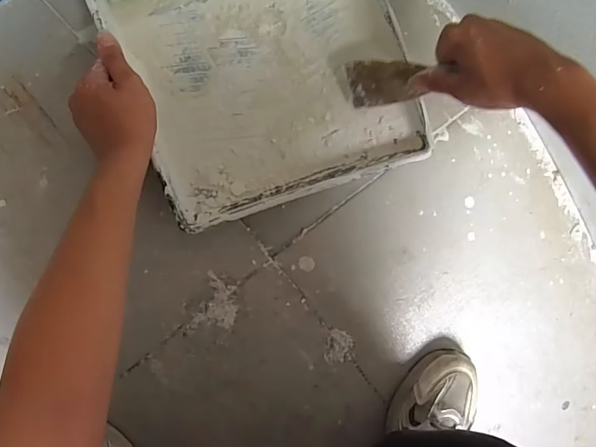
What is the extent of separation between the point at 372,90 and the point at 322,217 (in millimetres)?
153

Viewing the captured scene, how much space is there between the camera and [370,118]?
49.6cm

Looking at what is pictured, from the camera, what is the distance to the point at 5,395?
241mm

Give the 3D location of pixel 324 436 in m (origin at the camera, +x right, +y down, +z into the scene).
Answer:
(0.041, 0.276, 0.577)

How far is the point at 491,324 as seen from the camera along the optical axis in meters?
0.571

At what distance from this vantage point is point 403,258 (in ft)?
1.790

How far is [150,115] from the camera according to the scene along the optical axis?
1.375ft

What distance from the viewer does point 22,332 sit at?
273 mm

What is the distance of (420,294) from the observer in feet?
1.824

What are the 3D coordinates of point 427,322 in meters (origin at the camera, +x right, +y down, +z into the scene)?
(0.161, 0.116, 0.561)

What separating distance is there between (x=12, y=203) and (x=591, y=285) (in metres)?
0.774

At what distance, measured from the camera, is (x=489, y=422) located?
0.596m

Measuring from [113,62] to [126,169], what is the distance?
0.376ft

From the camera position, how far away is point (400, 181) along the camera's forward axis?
0.534 metres

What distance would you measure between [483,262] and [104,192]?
43.9 centimetres

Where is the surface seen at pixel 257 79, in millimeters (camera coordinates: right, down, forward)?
(-38, -153, 482)

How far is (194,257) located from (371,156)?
0.738 ft
